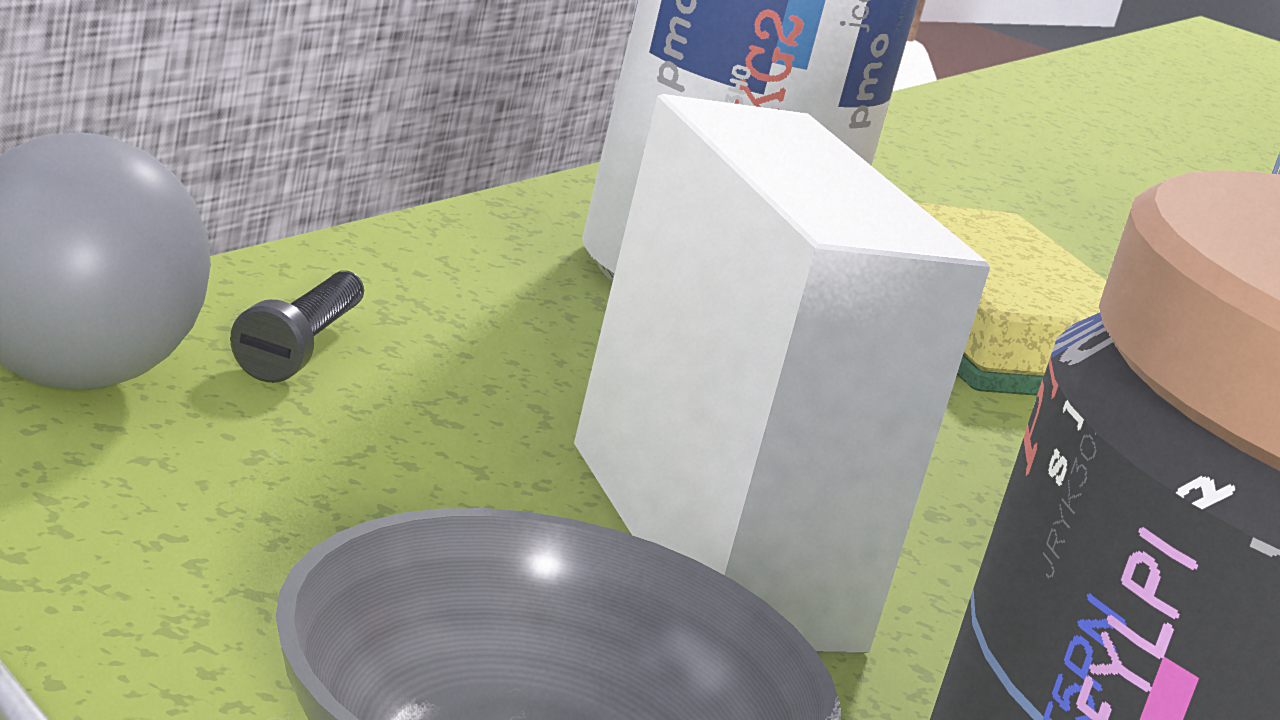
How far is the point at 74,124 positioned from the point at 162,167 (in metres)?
0.456

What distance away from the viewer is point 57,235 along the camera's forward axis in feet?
1.381

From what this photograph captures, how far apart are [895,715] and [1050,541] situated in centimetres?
20.3

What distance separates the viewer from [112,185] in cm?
42.8

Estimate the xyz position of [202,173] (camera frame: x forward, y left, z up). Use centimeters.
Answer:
(96.1, 20.7, 8.8)

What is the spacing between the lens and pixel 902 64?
7.482 ft

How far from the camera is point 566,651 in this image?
0.382 meters

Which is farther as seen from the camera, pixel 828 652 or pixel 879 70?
pixel 879 70

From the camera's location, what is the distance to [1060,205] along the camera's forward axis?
0.801 meters

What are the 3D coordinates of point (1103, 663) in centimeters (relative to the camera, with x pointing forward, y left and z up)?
(20.2, -4.6, -3.0)

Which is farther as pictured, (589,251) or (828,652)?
(589,251)

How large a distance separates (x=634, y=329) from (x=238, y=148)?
0.561 m

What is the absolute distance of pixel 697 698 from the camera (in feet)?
1.224

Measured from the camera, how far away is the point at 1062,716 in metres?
0.207

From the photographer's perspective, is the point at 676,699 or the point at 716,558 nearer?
the point at 676,699

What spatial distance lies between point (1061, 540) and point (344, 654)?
0.178 meters

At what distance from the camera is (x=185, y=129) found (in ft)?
3.078

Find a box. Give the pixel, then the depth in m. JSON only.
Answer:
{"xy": [776, 361], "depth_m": 0.390}
